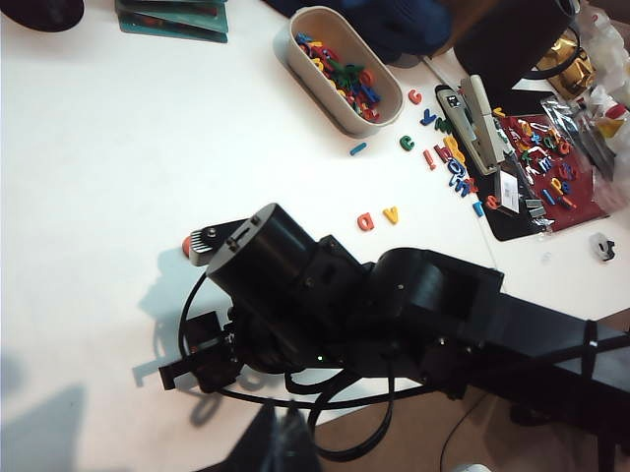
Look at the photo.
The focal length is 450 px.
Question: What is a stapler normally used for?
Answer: It is used to fasten sheets of paper together.

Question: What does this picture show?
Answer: A black robot arm reaches over a white table scattered with colourful plastic letters, with a container of more letters, a stapler and other items nearby.

Question: the depth at the red mat at column 550, row 186? In centimeters, please. Format: JSON
Answer: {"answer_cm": 80.1}

Question: Does the gap between the lens and the spot at pixel column 153, row 261 exceed 80 cm? Format: JSON
Answer: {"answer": false}

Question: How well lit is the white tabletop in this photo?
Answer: It is brightly lit, with some soft shadows near the robot arm.

